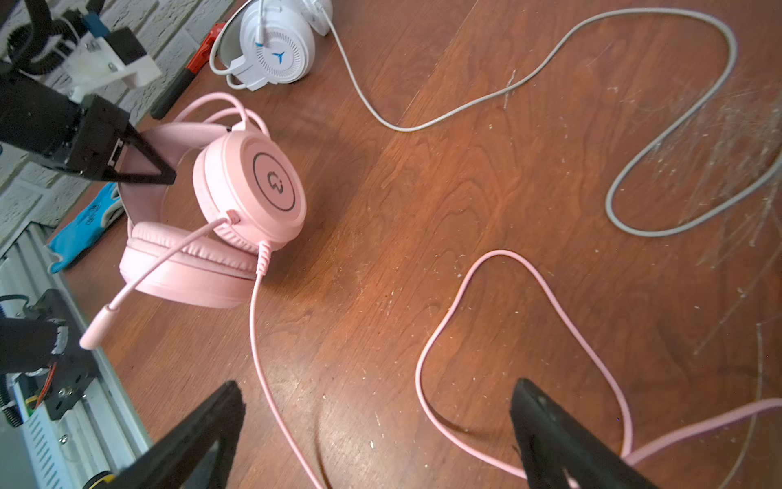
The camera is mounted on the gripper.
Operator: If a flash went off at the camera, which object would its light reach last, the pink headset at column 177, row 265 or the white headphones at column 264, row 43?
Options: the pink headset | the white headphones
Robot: the white headphones
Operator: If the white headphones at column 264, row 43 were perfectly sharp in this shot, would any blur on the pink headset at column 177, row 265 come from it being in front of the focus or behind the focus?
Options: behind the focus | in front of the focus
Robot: in front of the focus
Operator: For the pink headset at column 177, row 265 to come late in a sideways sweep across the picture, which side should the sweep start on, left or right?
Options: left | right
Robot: right
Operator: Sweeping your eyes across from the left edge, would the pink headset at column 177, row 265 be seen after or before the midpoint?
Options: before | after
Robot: before
